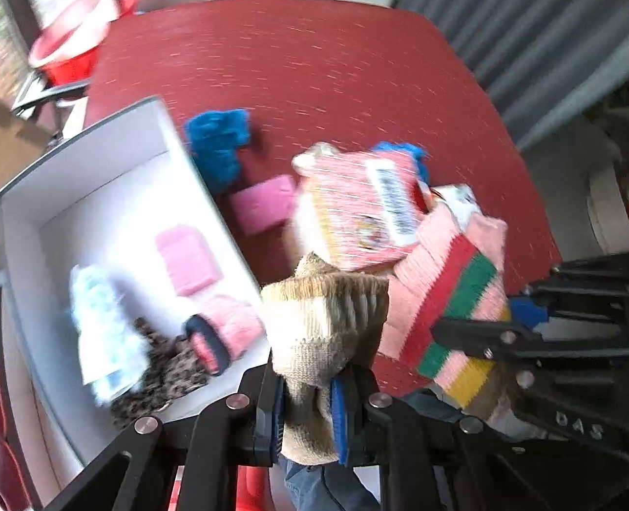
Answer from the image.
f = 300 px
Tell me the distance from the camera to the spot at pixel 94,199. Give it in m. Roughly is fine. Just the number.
0.28
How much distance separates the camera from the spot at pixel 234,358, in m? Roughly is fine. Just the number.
0.26
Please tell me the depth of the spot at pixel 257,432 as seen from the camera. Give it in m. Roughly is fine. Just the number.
0.06
